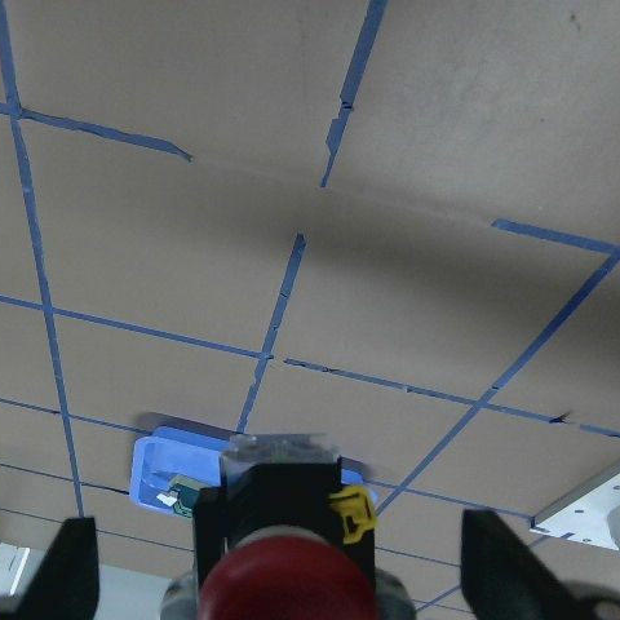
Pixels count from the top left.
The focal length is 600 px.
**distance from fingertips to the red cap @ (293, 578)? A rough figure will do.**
0.04 meters

